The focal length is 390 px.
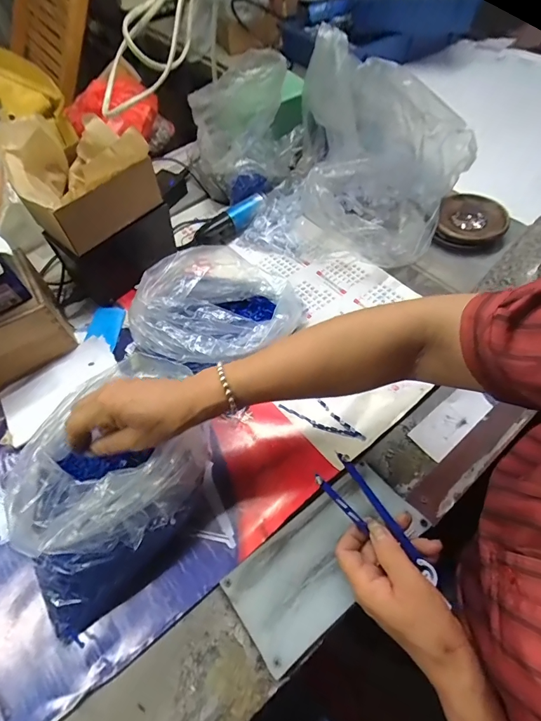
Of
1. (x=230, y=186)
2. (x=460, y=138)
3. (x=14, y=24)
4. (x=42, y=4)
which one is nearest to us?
(x=460, y=138)

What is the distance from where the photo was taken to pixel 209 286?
545 millimetres

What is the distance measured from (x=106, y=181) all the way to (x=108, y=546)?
0.420 meters

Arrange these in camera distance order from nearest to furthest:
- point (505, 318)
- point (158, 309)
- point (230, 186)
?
1. point (505, 318)
2. point (158, 309)
3. point (230, 186)

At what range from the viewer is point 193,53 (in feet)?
3.839

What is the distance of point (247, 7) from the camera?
1.089 meters

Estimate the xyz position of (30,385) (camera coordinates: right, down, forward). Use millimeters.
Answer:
(-328, 34, 533)

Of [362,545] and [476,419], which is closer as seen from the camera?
[362,545]

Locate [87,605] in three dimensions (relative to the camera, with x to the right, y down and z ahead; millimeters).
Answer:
(-171, 229, 365)

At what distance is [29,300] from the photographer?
49.2 centimetres

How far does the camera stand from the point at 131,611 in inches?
15.11

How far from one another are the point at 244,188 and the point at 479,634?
69.2cm

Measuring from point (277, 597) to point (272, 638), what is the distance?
0.105 ft

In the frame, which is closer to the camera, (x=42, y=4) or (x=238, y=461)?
(x=238, y=461)

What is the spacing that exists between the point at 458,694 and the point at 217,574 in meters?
0.220

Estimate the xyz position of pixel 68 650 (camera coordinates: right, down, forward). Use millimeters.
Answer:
(-191, 273, 368)

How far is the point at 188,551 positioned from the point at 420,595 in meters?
0.227

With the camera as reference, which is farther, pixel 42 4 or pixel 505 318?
pixel 42 4

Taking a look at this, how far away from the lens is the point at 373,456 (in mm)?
448

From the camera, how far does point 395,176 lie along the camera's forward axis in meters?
0.646

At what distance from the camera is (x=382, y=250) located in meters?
0.575

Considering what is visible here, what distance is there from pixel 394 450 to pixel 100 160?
0.488 meters

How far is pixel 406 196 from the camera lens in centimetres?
67.5
